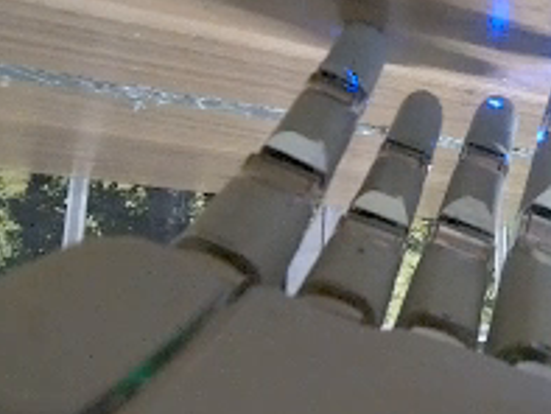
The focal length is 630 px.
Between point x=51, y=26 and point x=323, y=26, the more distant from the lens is point x=51, y=26.
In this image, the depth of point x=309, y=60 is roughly 21.7 cm.
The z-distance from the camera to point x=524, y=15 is 15.0 cm.
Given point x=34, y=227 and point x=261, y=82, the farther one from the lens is point x=34, y=227.
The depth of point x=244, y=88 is 26.2 cm.
